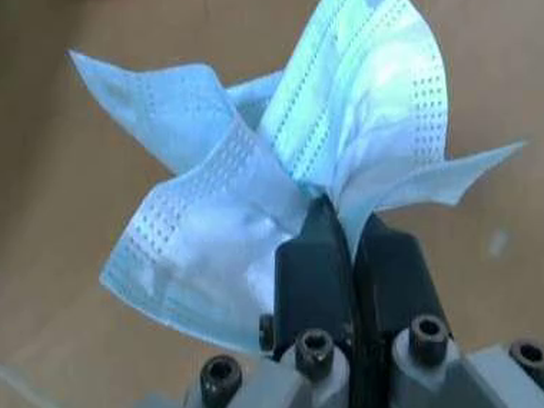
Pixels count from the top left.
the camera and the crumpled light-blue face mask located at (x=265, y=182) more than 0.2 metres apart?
No
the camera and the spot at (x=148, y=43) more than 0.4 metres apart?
No
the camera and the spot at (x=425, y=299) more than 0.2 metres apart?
No
